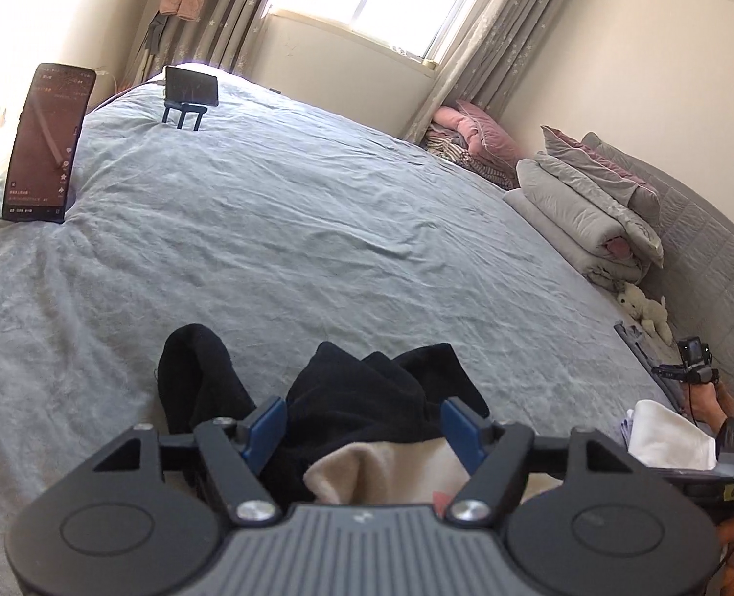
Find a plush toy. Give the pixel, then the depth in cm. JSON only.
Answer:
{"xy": [643, 308], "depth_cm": 110.1}

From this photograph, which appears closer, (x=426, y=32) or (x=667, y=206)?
(x=667, y=206)

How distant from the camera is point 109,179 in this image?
342mm

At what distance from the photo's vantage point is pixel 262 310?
1.018 feet

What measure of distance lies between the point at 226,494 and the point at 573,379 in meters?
0.555

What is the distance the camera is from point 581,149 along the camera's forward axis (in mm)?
1329

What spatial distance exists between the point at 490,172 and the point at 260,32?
1744 millimetres

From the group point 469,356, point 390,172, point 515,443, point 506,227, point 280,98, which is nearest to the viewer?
point 515,443

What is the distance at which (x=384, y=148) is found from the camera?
1248mm

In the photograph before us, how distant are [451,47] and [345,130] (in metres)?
1.751

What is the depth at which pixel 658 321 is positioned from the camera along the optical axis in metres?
1.113

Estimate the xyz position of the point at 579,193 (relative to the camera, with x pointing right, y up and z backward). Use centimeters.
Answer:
(85.6, 43.5, -126.3)

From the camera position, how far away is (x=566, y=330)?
641 mm

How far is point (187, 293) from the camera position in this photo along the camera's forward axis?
0.281 metres

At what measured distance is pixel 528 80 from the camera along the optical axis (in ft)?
7.693

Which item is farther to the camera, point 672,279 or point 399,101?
point 399,101

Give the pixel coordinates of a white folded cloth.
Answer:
[670, 435]

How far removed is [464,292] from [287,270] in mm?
276

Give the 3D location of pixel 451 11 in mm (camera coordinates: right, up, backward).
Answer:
(651, 2201, -2114)
